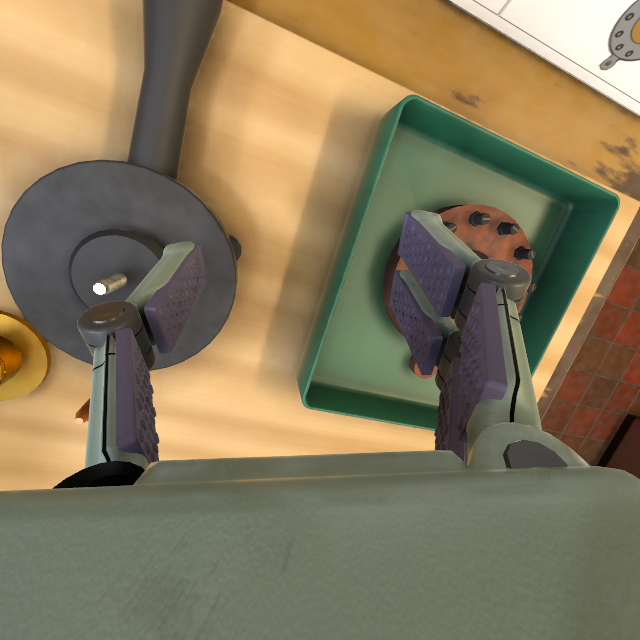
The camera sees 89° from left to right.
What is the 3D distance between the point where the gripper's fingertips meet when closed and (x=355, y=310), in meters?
0.159

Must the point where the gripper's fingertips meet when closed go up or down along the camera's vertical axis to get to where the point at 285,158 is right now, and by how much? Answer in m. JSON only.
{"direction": "up", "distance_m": 0.103}

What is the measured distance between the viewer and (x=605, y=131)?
0.967ft

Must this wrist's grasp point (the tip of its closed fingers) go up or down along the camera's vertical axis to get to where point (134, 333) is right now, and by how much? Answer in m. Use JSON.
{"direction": "down", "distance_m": 0.021}

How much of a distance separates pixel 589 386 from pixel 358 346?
164.7 centimetres

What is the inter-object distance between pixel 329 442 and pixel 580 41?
39.2 cm

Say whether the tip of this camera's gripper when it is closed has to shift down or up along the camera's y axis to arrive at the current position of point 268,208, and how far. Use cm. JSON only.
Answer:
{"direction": "up", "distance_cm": 6.8}

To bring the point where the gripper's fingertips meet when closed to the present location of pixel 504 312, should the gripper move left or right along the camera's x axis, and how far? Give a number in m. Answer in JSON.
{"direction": "right", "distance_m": 0.049}

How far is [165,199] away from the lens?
19.8cm

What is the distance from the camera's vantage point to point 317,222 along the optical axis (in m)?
0.259

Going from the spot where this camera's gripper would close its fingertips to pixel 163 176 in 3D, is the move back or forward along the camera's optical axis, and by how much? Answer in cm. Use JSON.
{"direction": "forward", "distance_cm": 6.5}

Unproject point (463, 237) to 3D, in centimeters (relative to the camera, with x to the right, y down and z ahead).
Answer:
(11.5, -6.6, 26.0)

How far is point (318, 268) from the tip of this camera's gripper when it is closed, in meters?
0.143

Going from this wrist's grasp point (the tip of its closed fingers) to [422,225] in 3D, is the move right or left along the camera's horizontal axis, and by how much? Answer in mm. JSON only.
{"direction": "right", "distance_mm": 44}

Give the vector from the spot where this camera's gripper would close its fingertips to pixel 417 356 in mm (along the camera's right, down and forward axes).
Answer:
(43, 31, -10)

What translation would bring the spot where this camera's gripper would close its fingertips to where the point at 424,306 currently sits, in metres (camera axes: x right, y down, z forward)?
(0.046, 0.012, -0.009)

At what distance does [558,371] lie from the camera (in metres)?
0.371

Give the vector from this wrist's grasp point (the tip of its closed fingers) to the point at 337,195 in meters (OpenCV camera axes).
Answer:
(0.021, -0.081, 0.126)

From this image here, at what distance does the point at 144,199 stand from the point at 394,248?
185 millimetres

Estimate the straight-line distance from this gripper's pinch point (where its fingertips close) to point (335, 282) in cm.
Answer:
11.5
